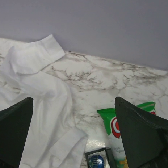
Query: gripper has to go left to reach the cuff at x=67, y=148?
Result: yep
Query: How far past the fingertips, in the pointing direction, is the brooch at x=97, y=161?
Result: About 0.7 cm, forward only.
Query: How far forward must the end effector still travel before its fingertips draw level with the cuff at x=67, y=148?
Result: Roughly 3.5 cm ahead of the tips.
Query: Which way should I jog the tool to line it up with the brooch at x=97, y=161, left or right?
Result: Right for the brooch at x=97, y=161.
